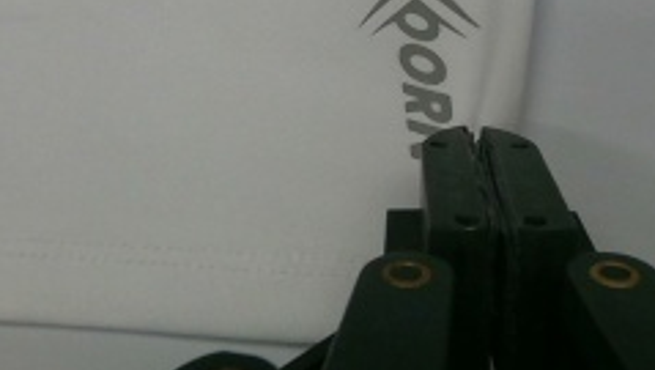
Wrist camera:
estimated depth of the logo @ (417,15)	6 inches
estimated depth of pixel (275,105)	6 inches
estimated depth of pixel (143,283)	5 inches
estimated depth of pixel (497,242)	3 inches
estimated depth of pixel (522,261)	3 inches
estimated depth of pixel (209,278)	5 inches
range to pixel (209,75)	6 inches
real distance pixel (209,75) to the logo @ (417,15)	2 inches
